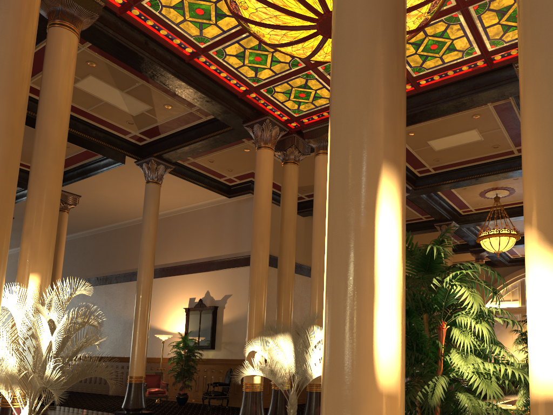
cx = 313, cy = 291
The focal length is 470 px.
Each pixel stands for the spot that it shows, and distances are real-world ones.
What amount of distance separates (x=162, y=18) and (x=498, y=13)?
188 inches

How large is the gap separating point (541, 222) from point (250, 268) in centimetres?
743

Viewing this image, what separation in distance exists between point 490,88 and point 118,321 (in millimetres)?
14129

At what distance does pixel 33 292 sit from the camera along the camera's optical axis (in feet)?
17.4

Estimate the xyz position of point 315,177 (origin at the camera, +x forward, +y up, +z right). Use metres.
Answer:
(9.24, 2.24, 0.00)

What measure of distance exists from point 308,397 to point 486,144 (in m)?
6.81

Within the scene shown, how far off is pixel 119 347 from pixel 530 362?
16962 mm

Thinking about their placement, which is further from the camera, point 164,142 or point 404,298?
point 164,142

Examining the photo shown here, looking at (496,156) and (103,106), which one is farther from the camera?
(496,156)

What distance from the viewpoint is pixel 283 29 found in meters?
6.22

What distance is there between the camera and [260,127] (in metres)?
8.98

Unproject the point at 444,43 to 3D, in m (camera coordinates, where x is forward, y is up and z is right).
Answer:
(7.20, 3.80, 1.96)

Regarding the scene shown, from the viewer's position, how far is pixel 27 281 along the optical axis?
530cm

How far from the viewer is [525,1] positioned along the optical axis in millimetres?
1706

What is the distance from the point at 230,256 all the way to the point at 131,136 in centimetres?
467

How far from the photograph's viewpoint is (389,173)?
1963 mm

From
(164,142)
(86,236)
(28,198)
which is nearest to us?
(28,198)

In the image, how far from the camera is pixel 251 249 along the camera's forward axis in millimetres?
8802

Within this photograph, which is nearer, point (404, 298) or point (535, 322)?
point (535, 322)

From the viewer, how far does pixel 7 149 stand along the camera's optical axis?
14.4 ft

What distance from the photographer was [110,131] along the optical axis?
1021 cm

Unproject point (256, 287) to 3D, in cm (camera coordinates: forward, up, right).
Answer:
(860, 6, -104)

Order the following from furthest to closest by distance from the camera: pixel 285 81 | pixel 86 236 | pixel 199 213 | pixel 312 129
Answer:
1. pixel 86 236
2. pixel 199 213
3. pixel 312 129
4. pixel 285 81
